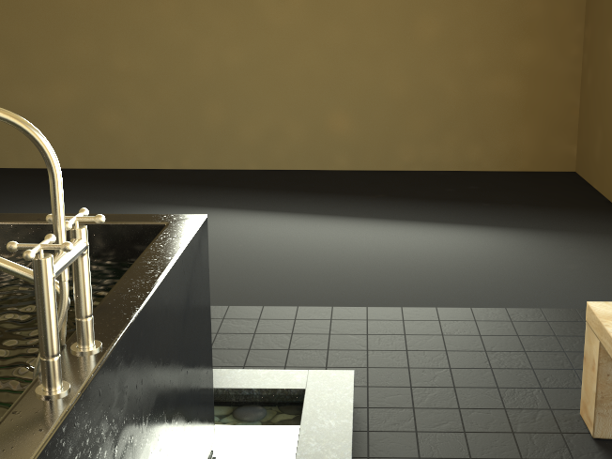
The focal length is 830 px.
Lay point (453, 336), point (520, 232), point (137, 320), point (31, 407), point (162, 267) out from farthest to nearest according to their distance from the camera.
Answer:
point (520, 232)
point (453, 336)
point (162, 267)
point (137, 320)
point (31, 407)

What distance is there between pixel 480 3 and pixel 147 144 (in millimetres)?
2804

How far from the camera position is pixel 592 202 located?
5.52 metres

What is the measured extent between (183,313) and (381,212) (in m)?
3.31

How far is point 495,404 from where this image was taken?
286cm

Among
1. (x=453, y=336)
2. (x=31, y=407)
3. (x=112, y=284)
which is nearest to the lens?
(x=31, y=407)

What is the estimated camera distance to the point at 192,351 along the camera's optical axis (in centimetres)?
225

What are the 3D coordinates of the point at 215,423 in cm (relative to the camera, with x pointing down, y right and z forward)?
(63, -29, 276)

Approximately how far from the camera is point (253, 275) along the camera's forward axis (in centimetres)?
419

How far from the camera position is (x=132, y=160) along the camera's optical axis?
6675 millimetres

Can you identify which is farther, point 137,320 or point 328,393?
point 328,393

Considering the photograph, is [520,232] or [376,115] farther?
[376,115]

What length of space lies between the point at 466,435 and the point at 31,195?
4087mm

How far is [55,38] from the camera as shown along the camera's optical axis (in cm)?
644

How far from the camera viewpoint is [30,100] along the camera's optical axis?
21.6ft

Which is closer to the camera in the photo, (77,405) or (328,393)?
(77,405)

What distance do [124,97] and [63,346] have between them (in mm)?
5235

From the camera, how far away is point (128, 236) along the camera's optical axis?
2355 mm

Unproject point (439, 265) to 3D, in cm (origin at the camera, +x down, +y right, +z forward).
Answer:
(18, 69, 430)

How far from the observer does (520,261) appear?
4.33 m

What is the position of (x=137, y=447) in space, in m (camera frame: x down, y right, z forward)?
(0.43, -0.34, 1.72)

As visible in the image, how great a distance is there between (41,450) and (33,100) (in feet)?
19.1

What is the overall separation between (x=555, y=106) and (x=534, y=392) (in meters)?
3.88
